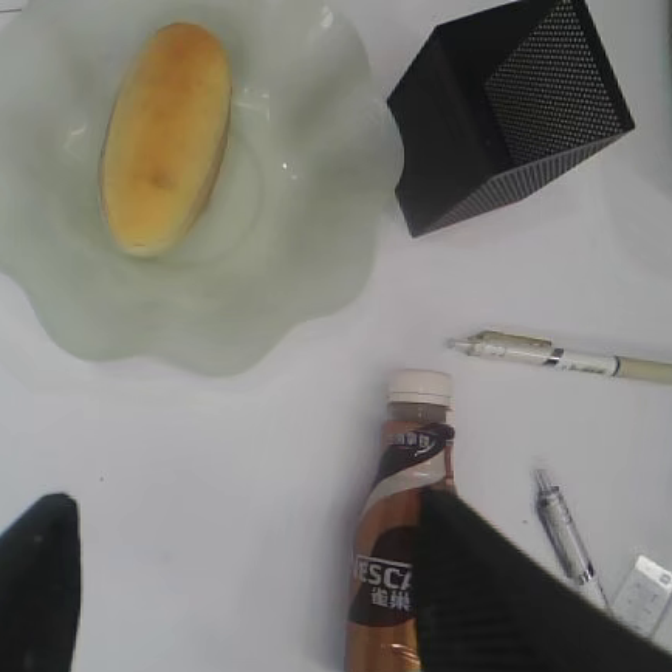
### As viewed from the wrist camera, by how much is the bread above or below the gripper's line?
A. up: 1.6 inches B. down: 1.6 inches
A.

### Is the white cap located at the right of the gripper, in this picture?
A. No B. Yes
B.

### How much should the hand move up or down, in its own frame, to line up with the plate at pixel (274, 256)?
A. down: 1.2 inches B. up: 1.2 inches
A.

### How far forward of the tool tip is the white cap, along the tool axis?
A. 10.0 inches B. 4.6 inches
A.

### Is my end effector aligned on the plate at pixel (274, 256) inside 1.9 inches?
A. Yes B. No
A.

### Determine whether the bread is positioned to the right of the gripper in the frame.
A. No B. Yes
A.

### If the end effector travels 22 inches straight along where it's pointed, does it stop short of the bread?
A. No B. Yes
A.

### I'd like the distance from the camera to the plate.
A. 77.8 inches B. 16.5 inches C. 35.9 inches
B.

